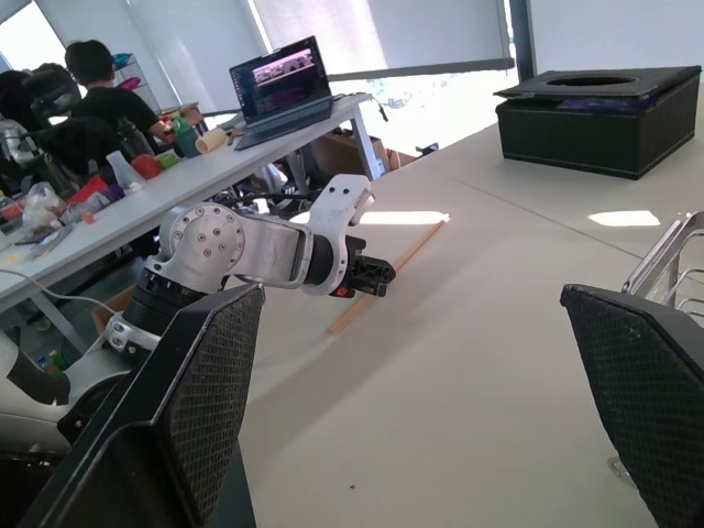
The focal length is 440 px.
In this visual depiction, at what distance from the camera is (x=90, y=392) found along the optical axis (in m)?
0.31

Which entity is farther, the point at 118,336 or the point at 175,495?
the point at 118,336

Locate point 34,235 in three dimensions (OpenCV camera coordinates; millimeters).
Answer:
(-1009, -91, 1387)

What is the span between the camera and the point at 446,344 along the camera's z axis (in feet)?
1.29

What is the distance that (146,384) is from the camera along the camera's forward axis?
61 millimetres

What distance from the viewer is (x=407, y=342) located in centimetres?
41.0

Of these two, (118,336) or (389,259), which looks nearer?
(118,336)

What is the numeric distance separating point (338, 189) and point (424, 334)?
0.531 ft

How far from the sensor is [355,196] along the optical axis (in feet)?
1.34

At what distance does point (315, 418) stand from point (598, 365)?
315 mm

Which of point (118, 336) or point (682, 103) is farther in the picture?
point (682, 103)

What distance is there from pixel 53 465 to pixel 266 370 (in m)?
0.19

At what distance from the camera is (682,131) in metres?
0.53

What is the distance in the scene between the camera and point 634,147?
1.612 feet

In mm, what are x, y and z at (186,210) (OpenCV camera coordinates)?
(-118, -39, 319)

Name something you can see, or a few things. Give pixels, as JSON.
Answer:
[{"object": "person", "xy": [94, 77]}]

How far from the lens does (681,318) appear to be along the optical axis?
0.07 metres
